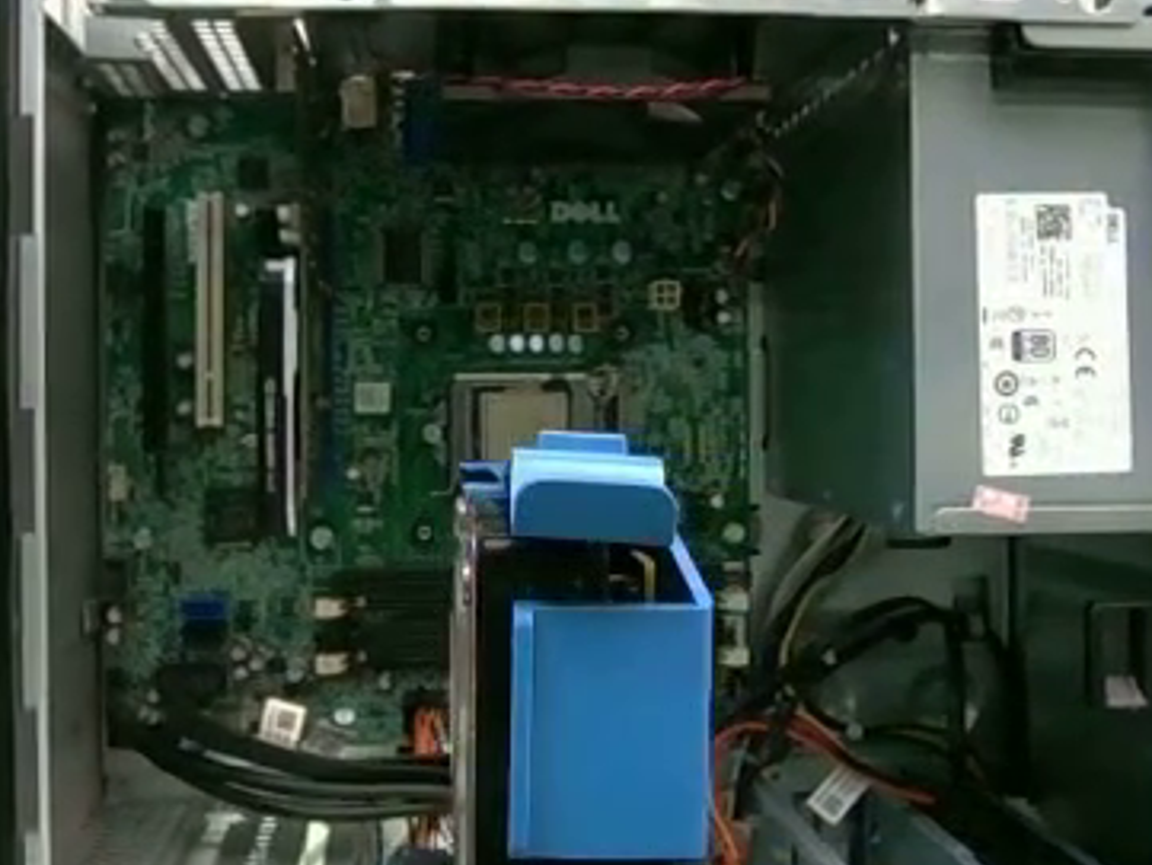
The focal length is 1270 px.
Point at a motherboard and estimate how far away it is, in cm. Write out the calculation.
Position in the image: (397, 279)
Edges: (103, 413), (751, 413)
Size in the image = 751 - 103 = 648 px
Real size ≈ 24.4 cm
Distance from the camera = focal length · real size / size in the image = 1270 · 24.4 / 648 = 47.8 cm
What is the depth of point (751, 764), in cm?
46.4
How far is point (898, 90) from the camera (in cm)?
35.3
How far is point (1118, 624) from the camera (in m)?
0.354
